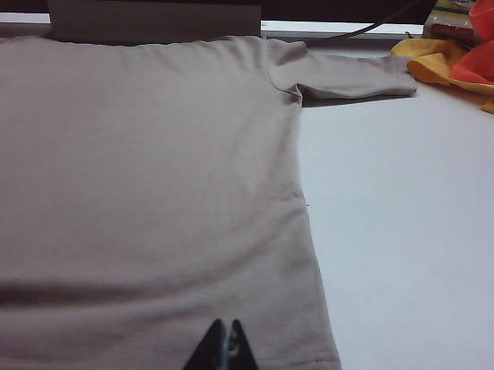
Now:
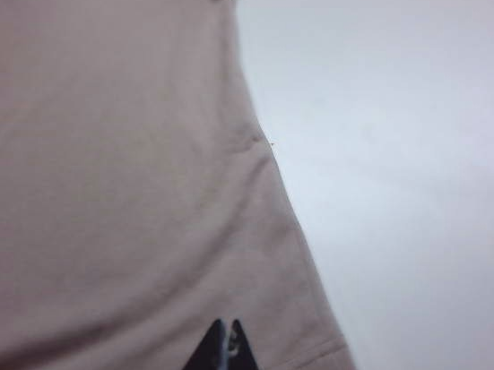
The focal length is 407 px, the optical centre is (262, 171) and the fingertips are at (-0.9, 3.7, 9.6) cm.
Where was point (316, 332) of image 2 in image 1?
[314, 342]
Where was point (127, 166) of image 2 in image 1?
[181, 187]
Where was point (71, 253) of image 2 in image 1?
[112, 233]
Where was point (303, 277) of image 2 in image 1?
[312, 299]
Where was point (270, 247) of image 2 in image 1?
[287, 272]
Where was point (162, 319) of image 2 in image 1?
[177, 299]
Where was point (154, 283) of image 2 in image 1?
[178, 271]
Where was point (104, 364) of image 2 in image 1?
[113, 318]
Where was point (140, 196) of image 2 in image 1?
[184, 210]
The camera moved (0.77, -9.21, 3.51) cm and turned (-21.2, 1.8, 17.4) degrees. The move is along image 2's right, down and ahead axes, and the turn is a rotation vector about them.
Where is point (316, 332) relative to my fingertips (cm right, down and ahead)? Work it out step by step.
In image 1: (314, 342)
Lens distortion: small
With the camera's turn undone = (314, 342) rotated by (21.2, -1.8, -17.4) degrees = (321, 165)
Shift in y = 165 - 332 = -167 px
Pixels from centre = 165 - 171 = -6 px
Depth = (focal length * move down - pixels from centre * move ahead) / shift = (407 * (-9.21) - (-6) * 3.51) / (-167) = (-3748.47 - (-21.06)) / (-167) = -3727.41 / (-167) = 22.3 cm
Right of the camera = (x - centre x) * depth / focal length = (316 - 262) * 22.3 / 407 = 3.0 cm
Down from the camera = (y - centre y) * depth / focal length = (332 - 171) * 22.3 / 407 = 8.8 cm
Offset = (right, down, depth) - fingertips = (3.0, 8.8, 22.3) - (-0.9, 3.7, 9.6) = (3.9, 5.1, 12.7) cm
Between the fingers? no
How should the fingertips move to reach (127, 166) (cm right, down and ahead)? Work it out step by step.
In image 1: (181, 187)
Lens distortion: small
With the camera's turn undone = (181, 187) rotated by (21.2, -1.8, -17.4) degrees = (149, 61)
Shift in y = 61 - 166 = -105 px
Pixels from centre = 61 - 171 = -110 px
Depth = (focal length * move down - pixels from centre * move ahead) / shift = (407 * (-9.21) - (-110) * 3.51) / (-105) = (-3748.47 - (-386.1)) / (-105) = -3362.37 / (-105) = 32.0 cm
Right of the camera = (x - centre x) * depth / focal length = (127 - 262) * 32.0 / 407 = -10.6 cm
Down from the camera = (y - centre y) * depth / focal length = (166 - 171) * 32.0 / 407 = -0.4 cm
Offset = (right, down, depth) - fingertips = (-10.6, -0.4, 32.0) - (-0.9, 3.7, 9.6) = (-9.7, -4.1, 22.4) cm
Between the fingers? no
